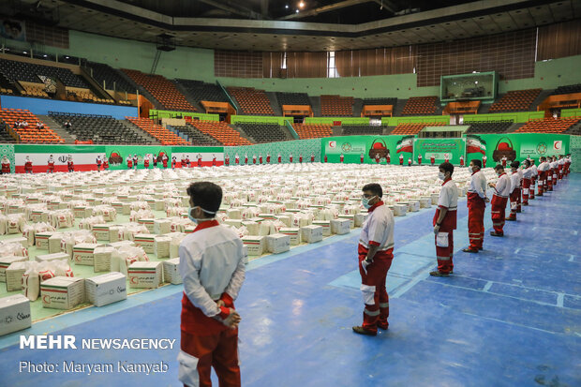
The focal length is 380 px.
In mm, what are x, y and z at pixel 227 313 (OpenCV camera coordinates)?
(-357, 676, 2119)

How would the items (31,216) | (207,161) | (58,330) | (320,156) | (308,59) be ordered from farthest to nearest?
1. (308,59)
2. (320,156)
3. (207,161)
4. (31,216)
5. (58,330)

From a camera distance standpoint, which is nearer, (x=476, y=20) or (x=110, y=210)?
(x=110, y=210)

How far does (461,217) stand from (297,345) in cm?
785

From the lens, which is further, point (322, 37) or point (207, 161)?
point (322, 37)

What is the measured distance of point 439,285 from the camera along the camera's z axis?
4.91 metres

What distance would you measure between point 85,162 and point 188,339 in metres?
23.0

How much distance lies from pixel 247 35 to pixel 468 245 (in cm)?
3441

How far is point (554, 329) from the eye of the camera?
3.69 m

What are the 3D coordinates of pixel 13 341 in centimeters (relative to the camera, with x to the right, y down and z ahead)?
(-247, 132, 335)

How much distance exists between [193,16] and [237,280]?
129 ft

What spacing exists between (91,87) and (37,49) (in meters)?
5.59

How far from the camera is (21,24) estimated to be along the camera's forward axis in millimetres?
30281

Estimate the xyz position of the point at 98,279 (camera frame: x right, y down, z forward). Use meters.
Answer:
(-2.14, 0.96, 4.20)

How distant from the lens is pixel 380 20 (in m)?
34.7

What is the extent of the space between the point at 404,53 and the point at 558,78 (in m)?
14.7

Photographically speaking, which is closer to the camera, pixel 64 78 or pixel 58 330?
pixel 58 330

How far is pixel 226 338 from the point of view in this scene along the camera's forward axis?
2.24 metres

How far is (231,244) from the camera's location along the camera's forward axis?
2.24 metres

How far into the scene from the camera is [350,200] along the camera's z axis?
10656mm

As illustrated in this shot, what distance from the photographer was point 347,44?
40.4m

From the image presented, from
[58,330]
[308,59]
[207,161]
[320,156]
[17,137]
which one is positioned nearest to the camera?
[58,330]

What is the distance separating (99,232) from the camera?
6812mm
